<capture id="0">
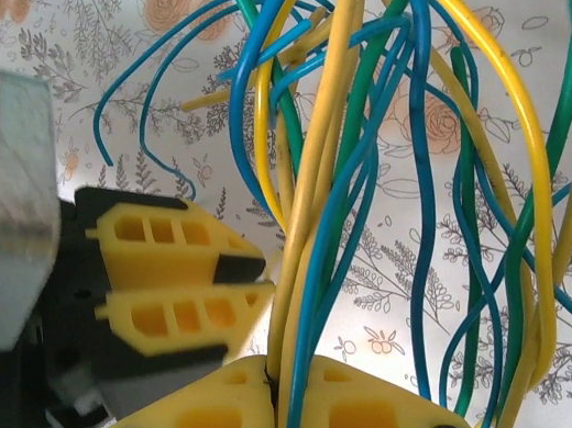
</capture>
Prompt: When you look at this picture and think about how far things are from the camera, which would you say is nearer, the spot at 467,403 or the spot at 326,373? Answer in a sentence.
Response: When the spot at 467,403 and the spot at 326,373 are compared by distance to the camera, the closer is the spot at 326,373.

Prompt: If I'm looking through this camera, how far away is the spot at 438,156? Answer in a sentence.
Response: By my estimate, the spot at 438,156 is 7.0 in from the camera.

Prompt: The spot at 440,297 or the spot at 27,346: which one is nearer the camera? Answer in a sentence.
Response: Of the spot at 440,297 and the spot at 27,346, the one in front from the camera's view is the spot at 27,346.

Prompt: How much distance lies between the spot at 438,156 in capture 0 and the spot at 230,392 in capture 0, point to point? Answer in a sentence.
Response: As the crow flies, the spot at 438,156 in capture 0 to the spot at 230,392 in capture 0 is 5.5 in.

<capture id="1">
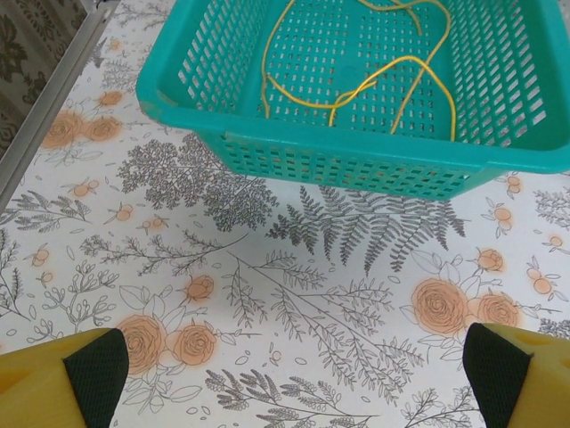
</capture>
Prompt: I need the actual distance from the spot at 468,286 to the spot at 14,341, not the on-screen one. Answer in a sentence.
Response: The actual distance between the spot at 468,286 and the spot at 14,341 is close to 12.8 in.

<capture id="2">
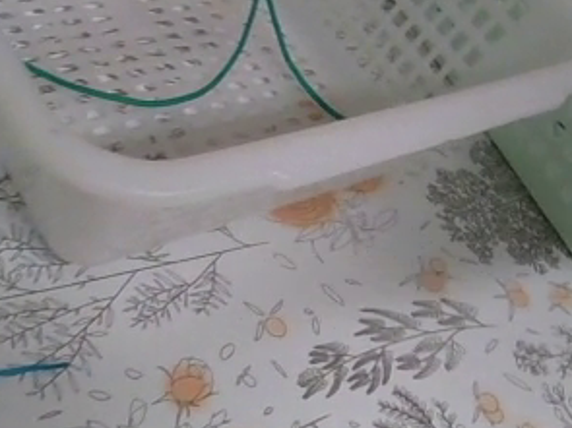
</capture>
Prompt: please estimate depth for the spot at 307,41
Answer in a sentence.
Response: The distance from the camera to the spot at 307,41 is 16.5 in.

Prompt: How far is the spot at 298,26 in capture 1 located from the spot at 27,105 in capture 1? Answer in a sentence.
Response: In the real scene, the spot at 298,26 in capture 1 and the spot at 27,105 in capture 1 are separated by 12.9 in, point to point.

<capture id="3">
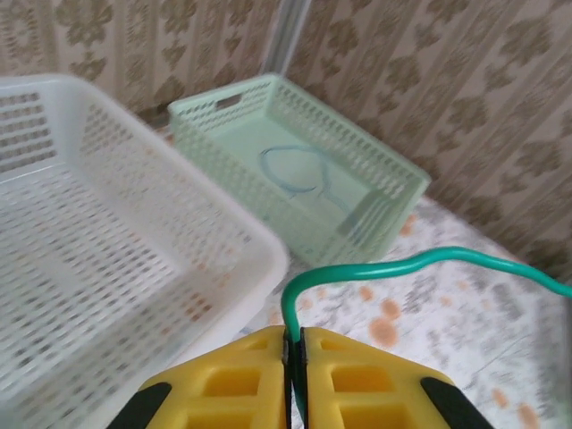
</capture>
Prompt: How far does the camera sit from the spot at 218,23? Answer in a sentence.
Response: The estimated depth of the spot at 218,23 from the camera is 22.5 in.

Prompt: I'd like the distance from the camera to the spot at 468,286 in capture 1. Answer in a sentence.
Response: Seen from the camera, the spot at 468,286 in capture 1 lies at a depth of 10.0 in.

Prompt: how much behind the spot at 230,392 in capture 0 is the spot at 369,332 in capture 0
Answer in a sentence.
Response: Relative to the spot at 230,392 in capture 0, the spot at 369,332 in capture 0 is further back by 4.5 in.

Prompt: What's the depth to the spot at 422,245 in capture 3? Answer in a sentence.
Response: The depth of the spot at 422,245 in capture 3 is 22.8 in.

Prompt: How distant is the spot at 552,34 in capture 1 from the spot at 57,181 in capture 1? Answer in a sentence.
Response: The distance of the spot at 57,181 in capture 1 from the spot at 552,34 in capture 1 is about 15.4 in.

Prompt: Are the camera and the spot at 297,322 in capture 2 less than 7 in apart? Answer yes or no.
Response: no

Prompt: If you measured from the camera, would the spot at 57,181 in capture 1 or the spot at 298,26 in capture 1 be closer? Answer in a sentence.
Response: Looking at the spot at 57,181 in capture 1 and the spot at 298,26 in capture 1, what sits nearer the lens is the spot at 57,181 in capture 1.

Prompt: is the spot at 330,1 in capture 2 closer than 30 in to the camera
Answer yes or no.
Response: yes

